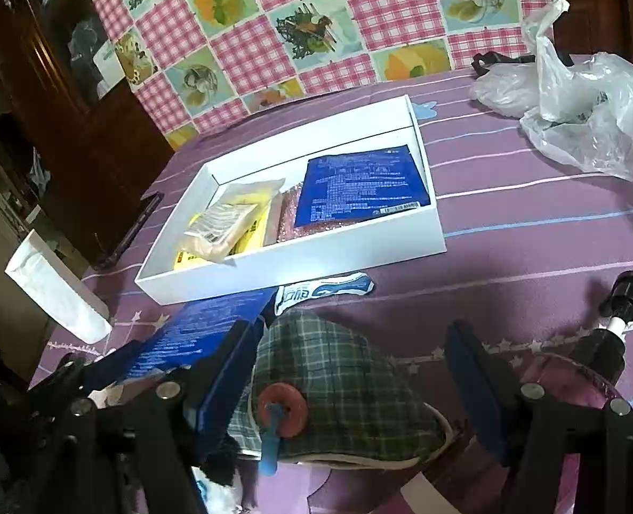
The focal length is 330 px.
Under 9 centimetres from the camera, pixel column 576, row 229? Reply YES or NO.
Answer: NO
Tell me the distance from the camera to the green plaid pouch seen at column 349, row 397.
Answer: 12.3 centimetres
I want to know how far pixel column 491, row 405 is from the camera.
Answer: 6.8 centimetres
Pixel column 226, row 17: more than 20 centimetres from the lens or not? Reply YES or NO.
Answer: YES
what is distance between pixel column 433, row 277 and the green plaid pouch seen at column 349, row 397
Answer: 10.2 centimetres
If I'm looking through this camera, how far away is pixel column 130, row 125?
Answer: 64.7 centimetres
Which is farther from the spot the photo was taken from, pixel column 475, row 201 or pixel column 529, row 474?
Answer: pixel column 475, row 201
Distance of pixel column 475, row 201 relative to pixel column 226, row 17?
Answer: 48.1 centimetres
